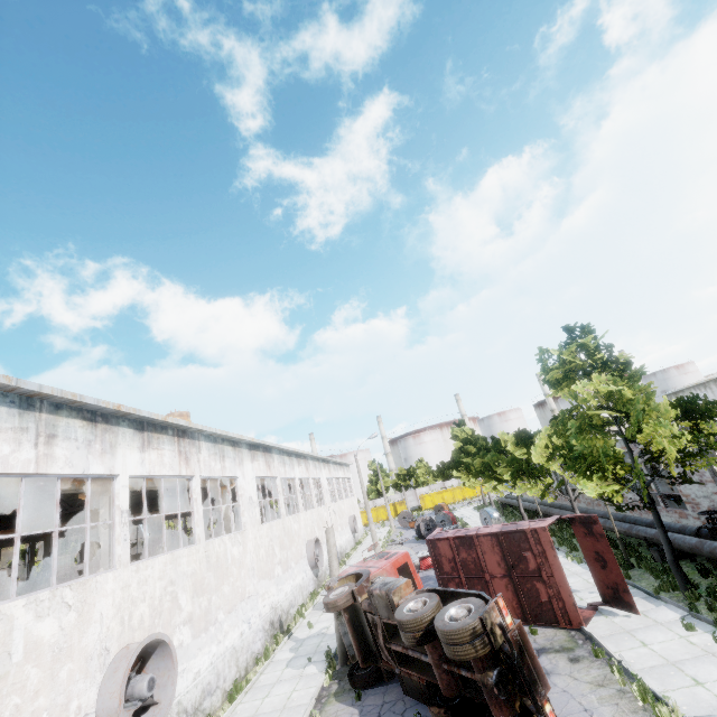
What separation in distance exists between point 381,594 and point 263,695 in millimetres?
6721

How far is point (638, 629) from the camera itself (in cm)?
1088

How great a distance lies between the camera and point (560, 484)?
20.8 metres

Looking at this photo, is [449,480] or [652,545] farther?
[449,480]

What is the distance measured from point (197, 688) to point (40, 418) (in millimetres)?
10171

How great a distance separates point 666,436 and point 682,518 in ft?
31.6

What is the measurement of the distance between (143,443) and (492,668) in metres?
12.1

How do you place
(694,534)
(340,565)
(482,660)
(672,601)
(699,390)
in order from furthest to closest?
(699,390)
(340,565)
(694,534)
(672,601)
(482,660)

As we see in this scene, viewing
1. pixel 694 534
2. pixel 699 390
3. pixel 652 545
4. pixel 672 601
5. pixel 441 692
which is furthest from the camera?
pixel 699 390

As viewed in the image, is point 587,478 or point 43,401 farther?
point 587,478

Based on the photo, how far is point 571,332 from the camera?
557 inches

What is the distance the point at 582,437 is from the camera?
14.0 m

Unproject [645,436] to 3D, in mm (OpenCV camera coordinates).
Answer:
(10802, 2927, 13477)

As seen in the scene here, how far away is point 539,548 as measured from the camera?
12.7 meters

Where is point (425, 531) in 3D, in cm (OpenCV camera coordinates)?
(638, 1657, 3431)

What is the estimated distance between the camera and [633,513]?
22125mm

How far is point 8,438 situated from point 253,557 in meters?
12.9

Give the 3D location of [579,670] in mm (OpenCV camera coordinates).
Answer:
(5960, 8404, 9656)

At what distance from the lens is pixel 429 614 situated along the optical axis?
888 cm

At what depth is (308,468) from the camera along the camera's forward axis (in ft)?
105

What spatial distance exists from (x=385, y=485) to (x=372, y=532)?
1768 inches

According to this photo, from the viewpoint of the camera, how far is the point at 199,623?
12.8m

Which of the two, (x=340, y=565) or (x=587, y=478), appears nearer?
(x=587, y=478)
